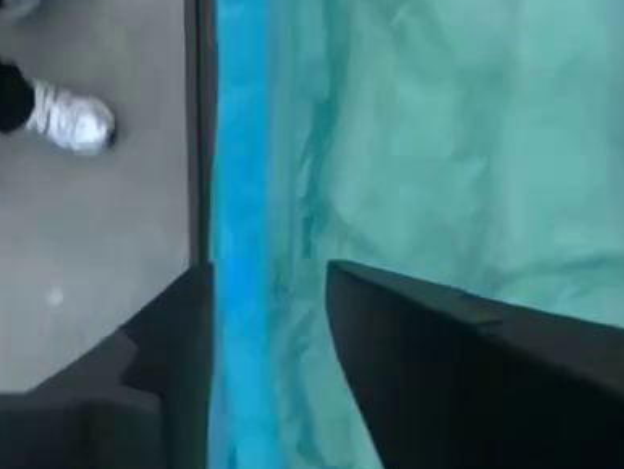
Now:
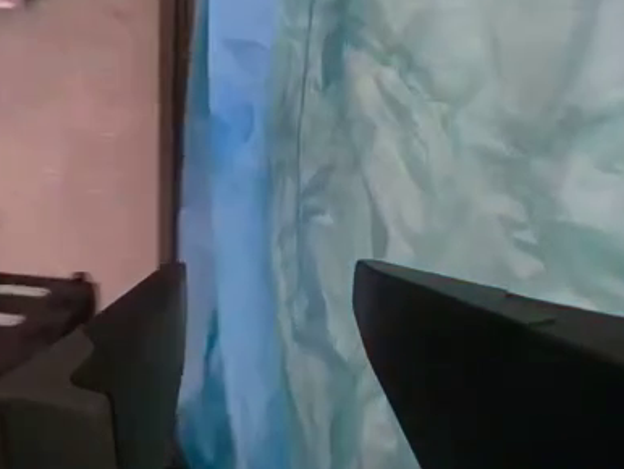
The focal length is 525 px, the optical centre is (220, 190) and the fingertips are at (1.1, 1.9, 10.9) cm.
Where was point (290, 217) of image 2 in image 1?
[287, 352]
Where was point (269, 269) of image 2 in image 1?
[272, 392]
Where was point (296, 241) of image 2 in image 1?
[292, 372]
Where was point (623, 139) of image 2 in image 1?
[537, 290]
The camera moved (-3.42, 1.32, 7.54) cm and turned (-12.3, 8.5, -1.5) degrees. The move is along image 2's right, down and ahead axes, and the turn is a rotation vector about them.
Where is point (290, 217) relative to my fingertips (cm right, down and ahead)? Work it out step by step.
Match in image 1: (287, 352)
Lens distortion: small
Corrected for the turn = (287, 352) rotated by (12.3, -8.5, 1.5) degrees = (205, 234)
Parallax in x = 205 - 290 = -85 px
Pixels from centre = 205 - 220 = -15 px
Depth = (focal length * move right - pixels from centre * move ahead) / parallax = (525 * (-3.42) - (-15) * 7.54) / (-85) = (-1795.5 - (-113.1)) / (-85) = -1682.4 / (-85) = 19.8 cm
Right of the camera = (x - centre x) * depth / focal length = (290 - 220) * 19.8 / 525 = 2.6 cm
Down from the camera = (y - centre y) * depth / focal length = (217 - 190) * 19.8 / 525 = 1.0 cm
Offset = (right, down, depth) - fingertips = (2.6, 1.0, 19.8) - (1.1, 1.9, 10.9) = (1.5, -0.9, 8.9) cm
Between the fingers? no
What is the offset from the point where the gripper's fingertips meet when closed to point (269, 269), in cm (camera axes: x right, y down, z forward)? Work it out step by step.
Match in image 1: (272, 392)
Lens distortion: small
Corrected for the turn = (272, 392) rotated by (12.3, -8.5, 1.5) degrees = (189, 270)
Parallax in x = 189 - 269 = -80 px
Pixels from centre = 189 - 220 = -31 px
Depth = (focal length * move right - pixels from centre * move ahead) / parallax = (525 * (-3.42) - (-31) * 7.54) / (-80) = (-1795.5 - (-233.74)) / (-80) = -1561.76 / (-80) = 19.5 cm
Right of the camera = (x - centre x) * depth / focal length = (269 - 220) * 19.5 / 525 = 1.8 cm
Down from the camera = (y - centre y) * depth / focal length = (269 - 190) * 19.5 / 525 = 2.9 cm
Offset = (right, down, depth) - fingertips = (1.8, 2.9, 19.5) - (1.1, 1.9, 10.9) = (0.7, 1.0, 8.6) cm
Between the fingers? no
